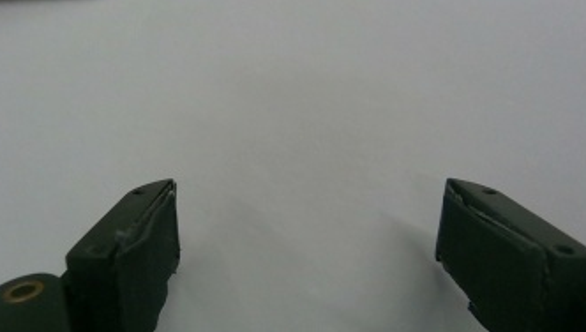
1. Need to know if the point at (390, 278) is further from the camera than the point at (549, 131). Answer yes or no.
No.
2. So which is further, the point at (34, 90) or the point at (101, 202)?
My answer is the point at (34, 90).
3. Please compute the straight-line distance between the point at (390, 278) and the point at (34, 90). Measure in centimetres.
Best guess: 14.3 cm.
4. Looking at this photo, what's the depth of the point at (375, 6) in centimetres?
I'd estimate 17.1 cm.
